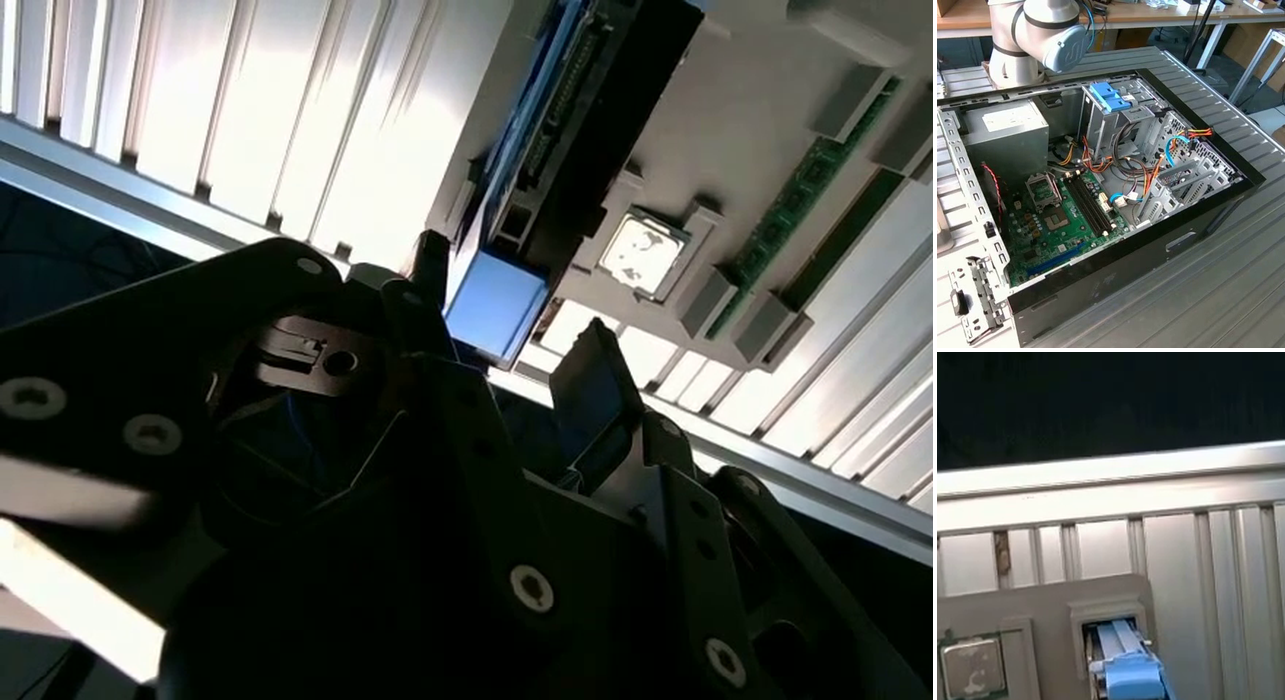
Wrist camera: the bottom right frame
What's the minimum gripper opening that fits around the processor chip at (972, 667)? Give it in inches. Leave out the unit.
1.3
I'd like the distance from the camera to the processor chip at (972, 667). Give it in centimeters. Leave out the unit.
29.8
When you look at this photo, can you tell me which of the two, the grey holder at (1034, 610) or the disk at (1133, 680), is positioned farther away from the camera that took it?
grey holder
